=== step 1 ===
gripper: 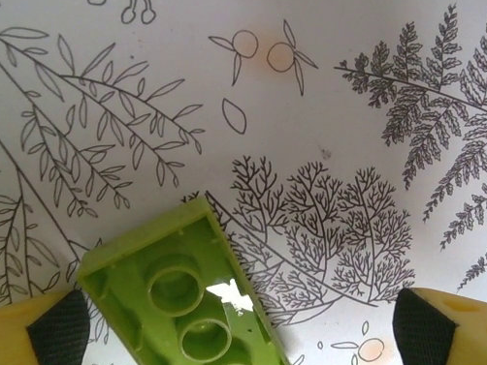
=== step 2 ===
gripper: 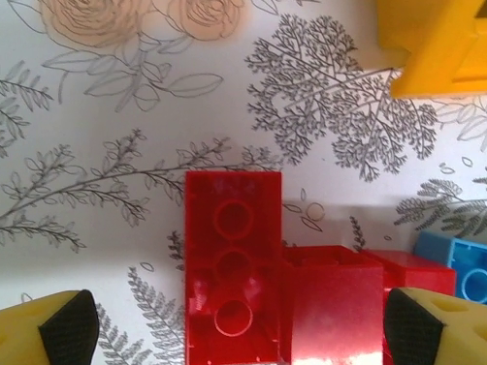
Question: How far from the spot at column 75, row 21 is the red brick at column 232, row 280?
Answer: Around 10.7 cm.

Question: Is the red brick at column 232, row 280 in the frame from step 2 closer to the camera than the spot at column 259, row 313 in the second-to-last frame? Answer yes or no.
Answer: No.

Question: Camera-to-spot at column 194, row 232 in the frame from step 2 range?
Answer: Around 12.2 cm.

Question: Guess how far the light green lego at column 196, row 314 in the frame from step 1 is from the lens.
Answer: Around 9.2 cm.

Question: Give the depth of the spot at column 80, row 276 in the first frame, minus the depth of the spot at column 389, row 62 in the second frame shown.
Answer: -7.7 cm.

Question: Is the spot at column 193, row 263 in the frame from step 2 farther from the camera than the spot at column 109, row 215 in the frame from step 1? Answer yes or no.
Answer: Yes.

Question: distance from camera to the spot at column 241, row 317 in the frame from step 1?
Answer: Around 10.0 cm.

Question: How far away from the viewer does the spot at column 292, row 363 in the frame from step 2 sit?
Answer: Around 11.9 cm.

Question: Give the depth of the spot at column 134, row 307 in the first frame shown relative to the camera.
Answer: Around 9.0 cm.

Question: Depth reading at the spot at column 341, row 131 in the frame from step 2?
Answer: Around 15.3 cm.

